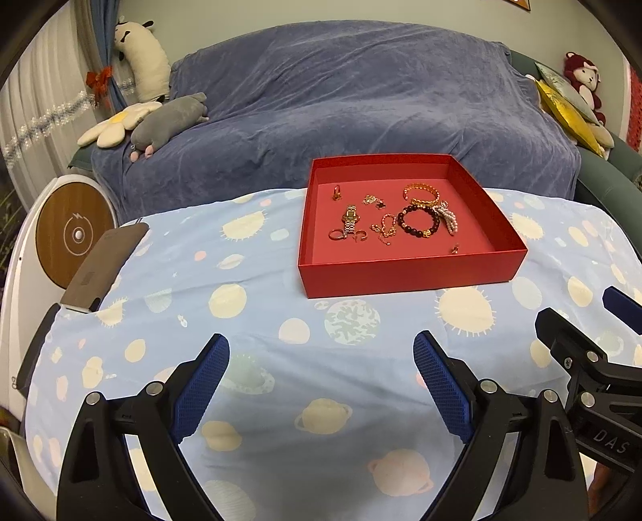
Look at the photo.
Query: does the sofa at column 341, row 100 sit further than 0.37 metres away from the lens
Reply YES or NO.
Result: YES
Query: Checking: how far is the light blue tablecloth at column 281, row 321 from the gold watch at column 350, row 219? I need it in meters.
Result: 0.158
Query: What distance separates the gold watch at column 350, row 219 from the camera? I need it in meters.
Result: 0.315
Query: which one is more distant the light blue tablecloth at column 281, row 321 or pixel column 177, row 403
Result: light blue tablecloth at column 281, row 321
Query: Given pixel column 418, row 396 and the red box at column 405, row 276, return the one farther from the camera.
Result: red box at column 405, row 276
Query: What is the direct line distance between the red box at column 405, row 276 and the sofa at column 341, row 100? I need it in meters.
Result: 0.956
